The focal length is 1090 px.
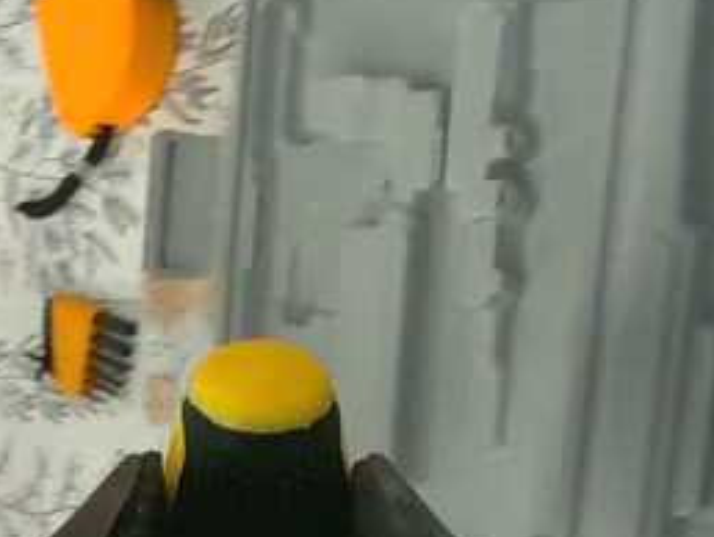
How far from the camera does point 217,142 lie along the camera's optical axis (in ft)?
0.983

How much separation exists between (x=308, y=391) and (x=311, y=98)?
0.537 feet

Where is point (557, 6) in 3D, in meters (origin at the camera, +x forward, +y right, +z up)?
(0.244, 0.043, 0.056)

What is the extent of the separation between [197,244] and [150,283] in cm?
7.4

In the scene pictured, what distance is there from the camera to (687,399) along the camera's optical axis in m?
0.207

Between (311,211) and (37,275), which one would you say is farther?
(37,275)

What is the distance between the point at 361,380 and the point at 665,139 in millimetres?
99

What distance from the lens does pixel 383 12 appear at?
0.287m

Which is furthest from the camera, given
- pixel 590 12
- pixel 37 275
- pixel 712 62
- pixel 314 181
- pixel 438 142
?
pixel 37 275

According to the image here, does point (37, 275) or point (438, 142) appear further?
point (37, 275)

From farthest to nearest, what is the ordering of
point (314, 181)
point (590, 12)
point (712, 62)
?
point (314, 181)
point (590, 12)
point (712, 62)

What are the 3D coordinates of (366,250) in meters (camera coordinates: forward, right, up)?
(0.271, 0.002, 0.004)

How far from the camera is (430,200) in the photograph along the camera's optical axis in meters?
0.260

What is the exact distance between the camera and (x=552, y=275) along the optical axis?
0.798 feet

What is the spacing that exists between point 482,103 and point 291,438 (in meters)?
0.137

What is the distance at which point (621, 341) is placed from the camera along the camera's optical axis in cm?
21.7

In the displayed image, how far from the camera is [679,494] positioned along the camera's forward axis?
20.8 cm

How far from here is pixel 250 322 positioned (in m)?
0.306

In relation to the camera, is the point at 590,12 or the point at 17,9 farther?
the point at 17,9

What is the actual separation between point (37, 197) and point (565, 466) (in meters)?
0.268

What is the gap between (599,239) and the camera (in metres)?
0.220

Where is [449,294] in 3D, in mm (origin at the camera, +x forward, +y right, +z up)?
(258, 21, -6)

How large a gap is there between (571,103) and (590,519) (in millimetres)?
88
